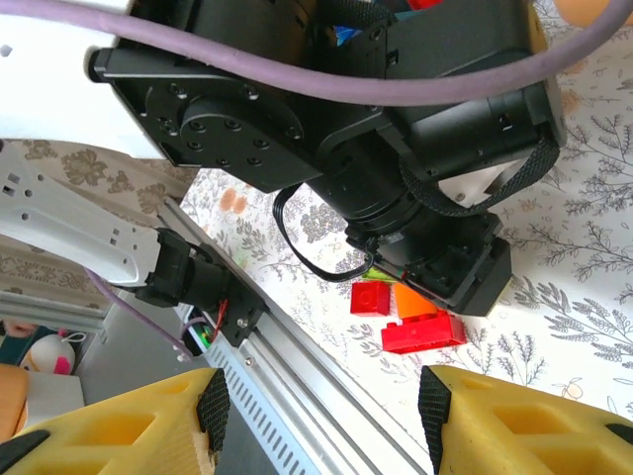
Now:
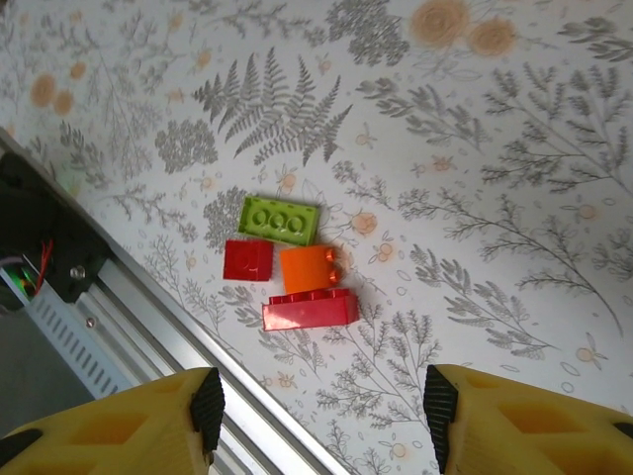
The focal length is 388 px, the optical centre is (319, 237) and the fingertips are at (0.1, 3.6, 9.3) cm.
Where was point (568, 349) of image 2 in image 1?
out of view
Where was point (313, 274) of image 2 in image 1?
[424, 304]
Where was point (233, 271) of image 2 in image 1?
[358, 307]
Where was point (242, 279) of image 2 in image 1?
[365, 312]
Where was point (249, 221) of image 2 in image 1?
[371, 269]
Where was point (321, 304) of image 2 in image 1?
[429, 323]
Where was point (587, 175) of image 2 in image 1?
out of view
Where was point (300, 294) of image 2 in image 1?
[411, 318]
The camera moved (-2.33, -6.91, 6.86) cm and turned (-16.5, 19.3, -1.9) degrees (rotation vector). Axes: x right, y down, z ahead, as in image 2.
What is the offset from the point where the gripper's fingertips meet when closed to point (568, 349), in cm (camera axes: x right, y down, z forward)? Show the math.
Match in image 1: out of view, so can't triangulate
Depth ≈ 23.9 cm
Right of the camera ≈ 15.6 cm
Down from the camera ≈ 7.0 cm
From the fingertips = (right, down, depth) − fingertips = (15.6, 7.0, 23.9) − (0.1, 3.6, 9.3) = (15.5, 3.4, 14.6) cm
Would the fingertips close on that exact spot? no
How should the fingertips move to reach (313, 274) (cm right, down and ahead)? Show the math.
Match in image 1: (424, 304)
Lens distortion: small
With the camera's turn undone = (424, 304) rotated by (16.5, -19.3, 1.9) degrees = (289, 191)
Shift in y = 191 − 274 = -83 px
Pixels from centre = 191 − 237 = -46 px
Depth = (focal length × move down − pixels from centre × move ahead) ÷ shift = (388 × (-6.91) − (-46) × 6.86) ÷ (-83) = (-2681.08 − (-315.56)) ÷ (-83) = -2365.52 ÷ (-83) = 28.5 cm
Right of the camera = (x − centre x) × depth ÷ focal length = (313 − 319) × 28.5 ÷ 388 = -0.4 cm
Down from the camera = (y − centre y) × depth ÷ focal length = (274 − 237) × 28.5 ÷ 388 = 2.7 cm
From the fingertips = (right, down, depth) − fingertips = (-0.4, 2.7, 28.5) − (0.1, 3.6, 9.3) = (-0.5, -0.9, 19.2) cm
Would the fingertips close on that exact spot? no
